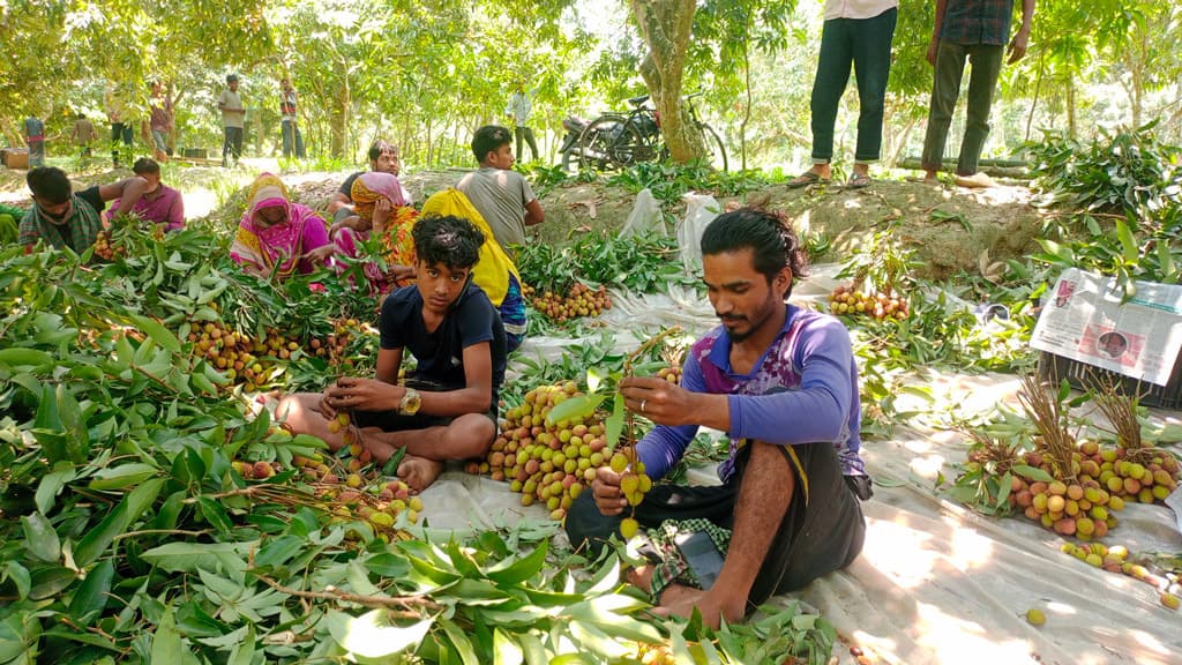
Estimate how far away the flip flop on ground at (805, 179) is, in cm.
575.8
